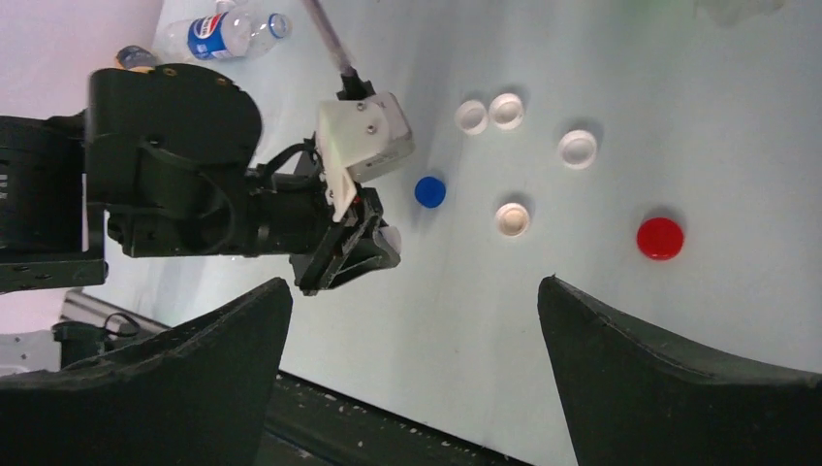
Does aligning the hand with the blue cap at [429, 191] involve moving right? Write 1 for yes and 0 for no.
1
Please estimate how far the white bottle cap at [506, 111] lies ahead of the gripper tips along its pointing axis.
About 0.257 m along the axis.
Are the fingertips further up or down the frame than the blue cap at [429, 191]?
The fingertips are further down in the frame.
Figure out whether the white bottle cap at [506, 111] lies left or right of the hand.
The answer is right.
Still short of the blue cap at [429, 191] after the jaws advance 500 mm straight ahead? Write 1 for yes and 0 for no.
0
